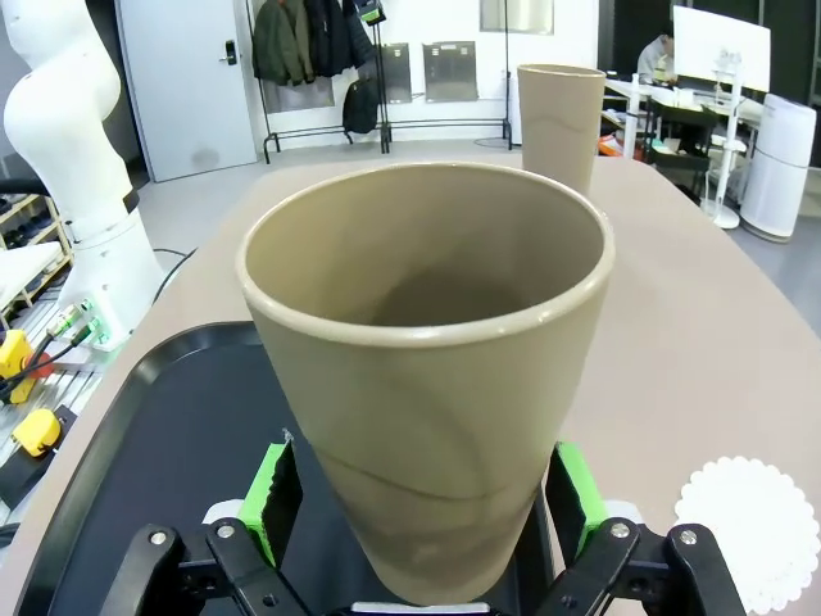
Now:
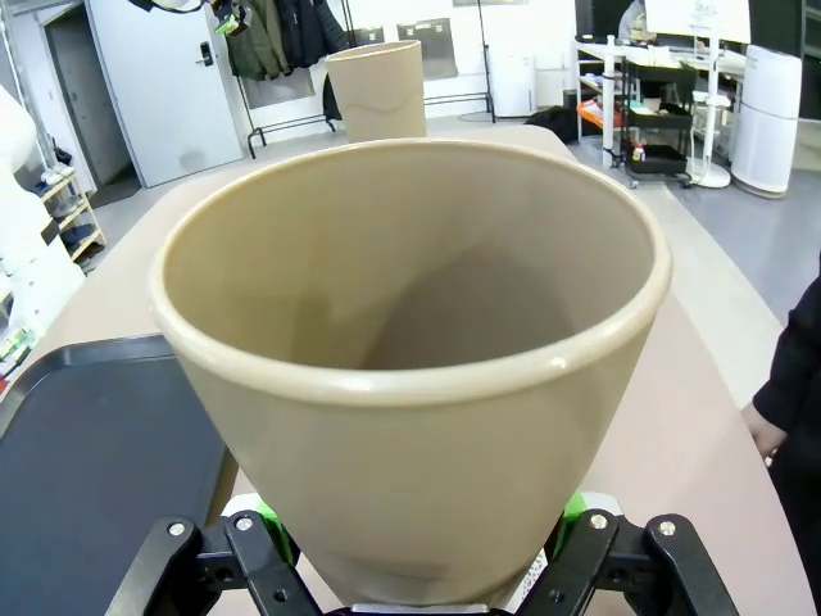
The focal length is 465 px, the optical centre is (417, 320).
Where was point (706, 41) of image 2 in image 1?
[726, 87]
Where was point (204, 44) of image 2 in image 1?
[230, 42]
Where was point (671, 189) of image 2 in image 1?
hidden
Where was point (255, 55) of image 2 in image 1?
[281, 59]
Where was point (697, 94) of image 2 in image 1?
[715, 137]
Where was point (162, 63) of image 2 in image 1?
[185, 57]
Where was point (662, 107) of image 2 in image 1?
[681, 147]
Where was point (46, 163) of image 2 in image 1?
hidden
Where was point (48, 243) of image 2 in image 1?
[129, 211]
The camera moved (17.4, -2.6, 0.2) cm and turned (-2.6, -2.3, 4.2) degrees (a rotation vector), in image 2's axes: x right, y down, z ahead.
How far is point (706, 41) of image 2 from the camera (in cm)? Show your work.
Match in image 1: (726, 87)
Lens distortion: too large to triangulate
Depth by eye ~ 198.3 cm
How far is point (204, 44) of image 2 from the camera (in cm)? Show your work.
Match in image 1: (230, 42)
Lens distortion: too large to triangulate
Depth by eye ~ 291.1 cm
